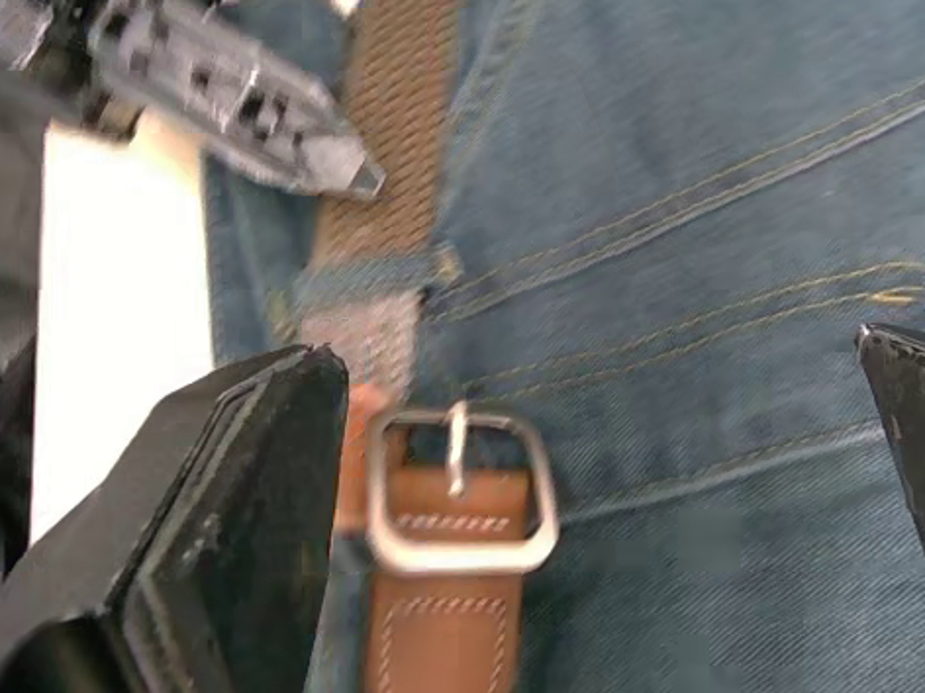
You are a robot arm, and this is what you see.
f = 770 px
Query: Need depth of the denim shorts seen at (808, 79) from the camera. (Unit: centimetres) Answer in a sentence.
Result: The range from the camera to the denim shorts seen at (808, 79) is 24.0 centimetres.
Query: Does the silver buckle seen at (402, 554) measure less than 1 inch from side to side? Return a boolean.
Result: False
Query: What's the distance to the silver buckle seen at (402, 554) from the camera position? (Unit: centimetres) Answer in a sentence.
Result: From the lens, the silver buckle seen at (402, 554) is about 15.9 centimetres away.
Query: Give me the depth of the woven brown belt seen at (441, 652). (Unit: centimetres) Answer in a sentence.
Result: Along the camera's viewing axis, the woven brown belt seen at (441, 652) is 16.7 centimetres out.
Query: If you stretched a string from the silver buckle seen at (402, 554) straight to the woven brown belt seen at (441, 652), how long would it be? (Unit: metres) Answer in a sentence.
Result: The direct distance between the silver buckle seen at (402, 554) and the woven brown belt seen at (441, 652) works out to 0.027 metres.
